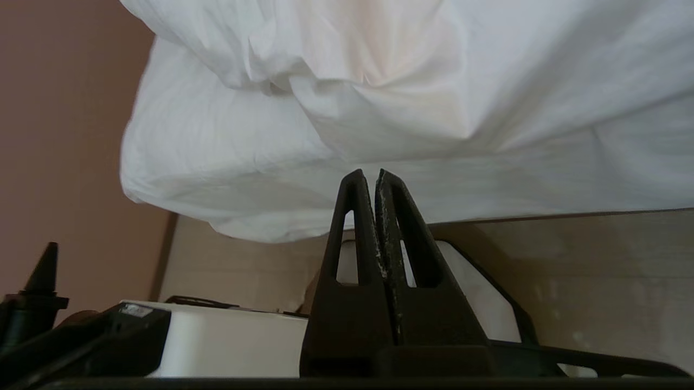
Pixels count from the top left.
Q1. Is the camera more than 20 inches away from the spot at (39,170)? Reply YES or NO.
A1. YES.

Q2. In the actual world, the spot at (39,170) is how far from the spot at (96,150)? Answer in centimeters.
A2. 20.3 centimeters.

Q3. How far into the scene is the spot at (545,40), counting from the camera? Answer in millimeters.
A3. 213 millimeters.

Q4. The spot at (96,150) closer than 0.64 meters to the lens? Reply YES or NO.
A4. NO.

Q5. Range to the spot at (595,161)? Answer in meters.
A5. 0.352 meters.

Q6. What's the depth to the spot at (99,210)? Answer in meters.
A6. 1.416 meters.

